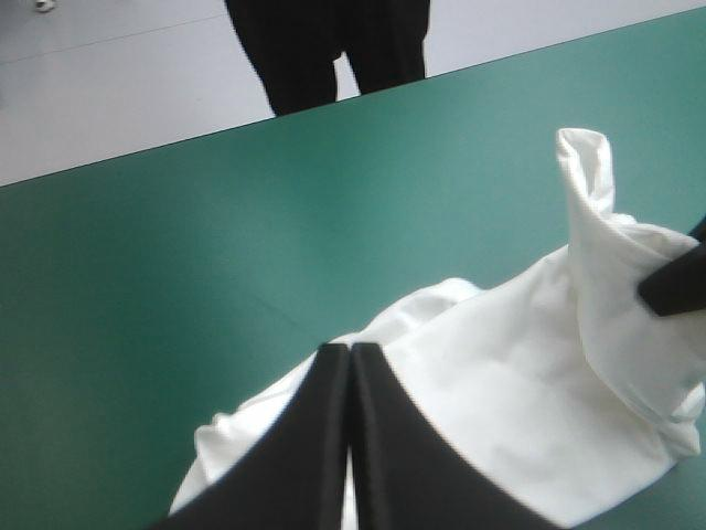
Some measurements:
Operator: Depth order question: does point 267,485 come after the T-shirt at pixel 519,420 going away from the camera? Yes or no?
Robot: no
